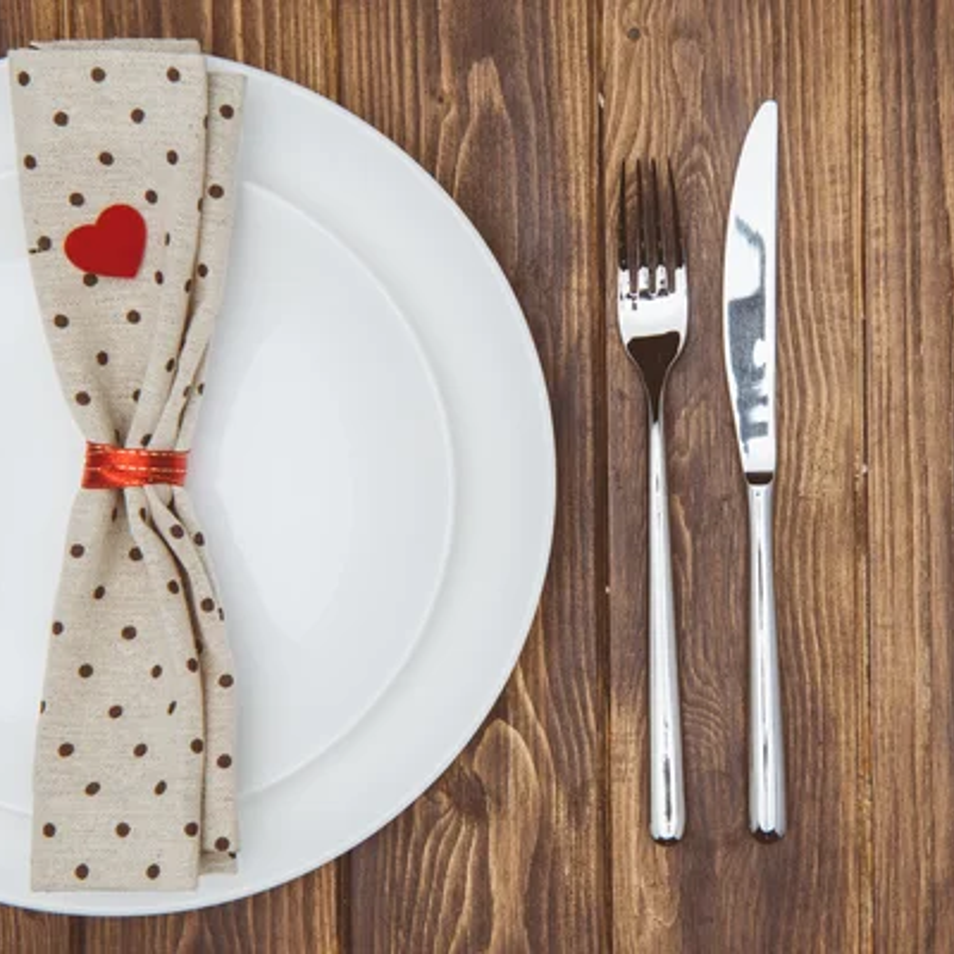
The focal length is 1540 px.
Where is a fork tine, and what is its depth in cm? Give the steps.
Pixel: (642, 232)
Edge pixels: (640, 160), (642, 294)
Size in pixels = √((642 - 640)² + (294 - 160)²) = 134 px
Actual size ≈ 4.2 cm
Distance from the camera = focal length · actual size / size in pixels = 1540 · 4.2 / 134 = 48.3 cm
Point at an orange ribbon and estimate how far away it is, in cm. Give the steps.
Pixel: (132, 468)
Edge pixels: (82, 473), (184, 468)
Size in pixels = √((184 - 82)² + (473 - 468)²) = 102 px
Actual size ≈ 3.1 cm
Distance from the camera = focal length · actual size / size in pixels = 1540 · 3.1 / 102 = 46.8 cm
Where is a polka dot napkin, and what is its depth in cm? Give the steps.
Pixel: (132, 399)
Edge pixels: (125, 41), (139, 886)
Size in pixels = √((139 - 125)² + (886 - 41)²) = 845 px
Actual size ≈ 25.1 cm
Distance from the camera = focal length · actual size / size in pixels = 1540 · 25.1 / 845 = 45.7 cm
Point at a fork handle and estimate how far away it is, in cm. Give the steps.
Pixel: (659, 652)
Edge pixels: (654, 399), (668, 838)
Size in pixels = √((668 - 654)² + (838 - 399)²) = 439 px
Actual size ≈ 13.8 cm
Distance from the camera = focal length · actual size / size in pixels = 1540 · 13.8 / 439 = 48.4 cm
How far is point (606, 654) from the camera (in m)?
0.497
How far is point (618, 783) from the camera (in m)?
0.497
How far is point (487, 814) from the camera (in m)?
0.497
